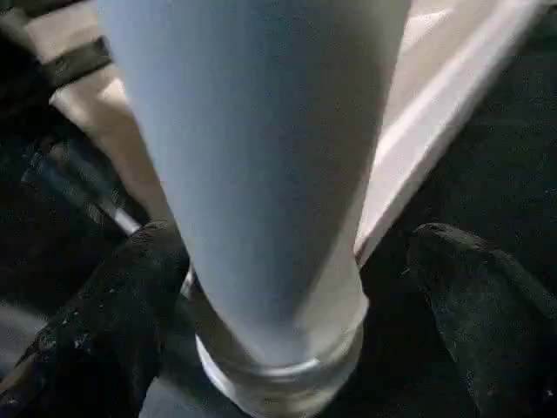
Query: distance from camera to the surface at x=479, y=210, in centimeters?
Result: Roughly 18.8 cm.
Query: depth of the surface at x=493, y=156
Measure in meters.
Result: About 0.218 m.
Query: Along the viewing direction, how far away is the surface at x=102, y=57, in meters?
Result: Depth: 0.275 m.
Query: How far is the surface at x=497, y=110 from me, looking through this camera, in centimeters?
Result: 25.1 cm, roughly.
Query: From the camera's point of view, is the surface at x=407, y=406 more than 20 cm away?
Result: no
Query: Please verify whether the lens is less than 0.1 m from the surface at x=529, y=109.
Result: no
